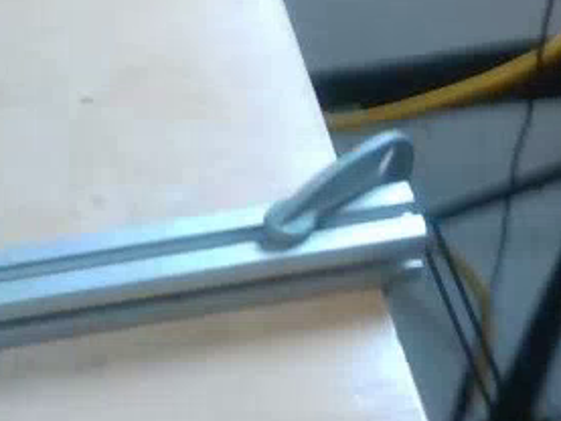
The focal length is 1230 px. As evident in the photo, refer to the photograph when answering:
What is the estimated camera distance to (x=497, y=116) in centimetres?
168.1

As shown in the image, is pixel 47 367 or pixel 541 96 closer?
pixel 47 367

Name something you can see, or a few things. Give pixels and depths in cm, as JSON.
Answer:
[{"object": "metal rail", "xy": [114, 272], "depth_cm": 48.7}]

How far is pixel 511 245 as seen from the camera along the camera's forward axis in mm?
1529

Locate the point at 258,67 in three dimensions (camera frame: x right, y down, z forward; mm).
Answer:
(-11, -70, 614)

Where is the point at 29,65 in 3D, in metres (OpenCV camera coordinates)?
(-0.124, -0.072, 0.610)

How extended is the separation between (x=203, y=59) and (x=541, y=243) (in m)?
0.989

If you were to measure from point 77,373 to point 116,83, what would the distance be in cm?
17.0

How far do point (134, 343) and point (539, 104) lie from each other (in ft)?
4.168

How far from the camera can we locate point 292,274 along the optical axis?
0.509 metres

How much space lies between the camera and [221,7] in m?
0.643

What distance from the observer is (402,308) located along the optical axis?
4.788 feet

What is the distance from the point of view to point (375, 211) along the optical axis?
515mm

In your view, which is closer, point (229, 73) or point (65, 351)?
point (65, 351)

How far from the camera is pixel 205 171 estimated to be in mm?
567

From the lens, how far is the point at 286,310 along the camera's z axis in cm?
51.6

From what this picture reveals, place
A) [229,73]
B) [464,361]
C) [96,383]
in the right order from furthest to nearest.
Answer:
[464,361] → [229,73] → [96,383]

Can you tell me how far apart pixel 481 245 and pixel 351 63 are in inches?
10.66
